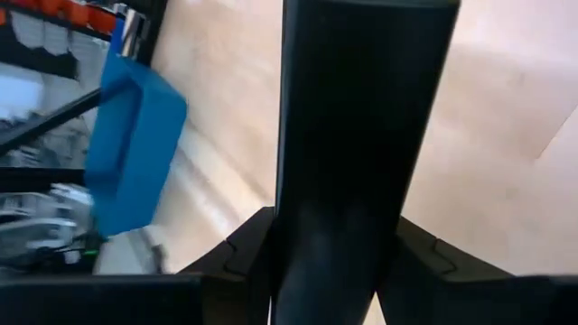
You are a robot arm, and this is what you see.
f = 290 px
Question: If you measured from the camera, would the spot at (519, 115) or the spot at (152, 305) be closer?
[A] the spot at (519, 115)
[B] the spot at (152, 305)
Answer: B

Question: Report the depth value at the spot at (232, 88).
[A] 21.3in
[B] 9.6in
[C] 14.3in
Answer: C

Question: Distance of the spot at (554, 222) from the lens?
[A] 1.5in
[B] 6.3in
[C] 3.1in
Answer: B

Question: Please report the distance between the lens and the spot at (554, 127).
[A] 6.3in
[B] 2.0in
[C] 2.9in
[D] 4.3in
Answer: A

Question: Which is closer to the camera if you compare the spot at (42, 231) and the spot at (414, 191)?
[A] the spot at (42, 231)
[B] the spot at (414, 191)
Answer: B

